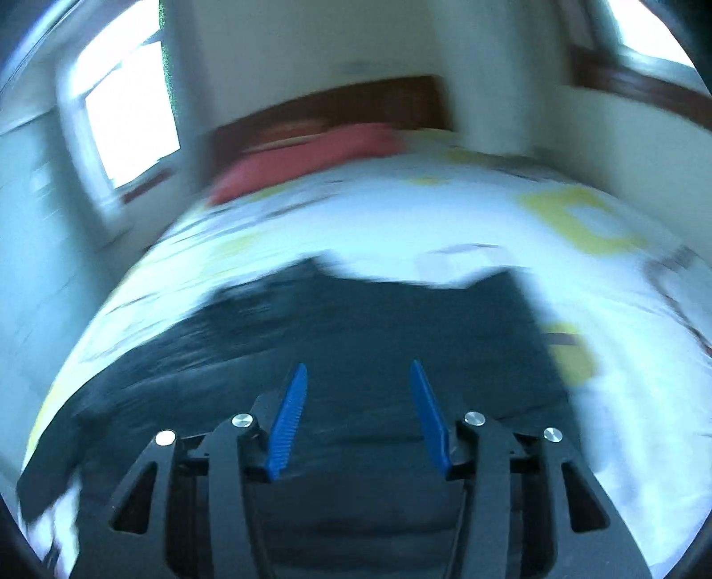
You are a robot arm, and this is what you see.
The depth of pixel (579, 415) is 0.161 meters.
In this image, the depth of pixel (454, 449) is roughly 0.068 meters.
The real-world distance between pixel (560, 319) and pixel (380, 209) is approximately 0.442 meters.
The distance between the lens and pixel (380, 209) is 0.584 meters.
The depth of pixel (204, 224) is 0.922 meters.
For pixel (560, 319) versus pixel (552, 149), closer to the camera is pixel (560, 319).
In camera coordinates, pixel (551, 132) has a depth of 0.468 meters.
From pixel (204, 224) to pixel (579, 415) it is 1.153 meters.
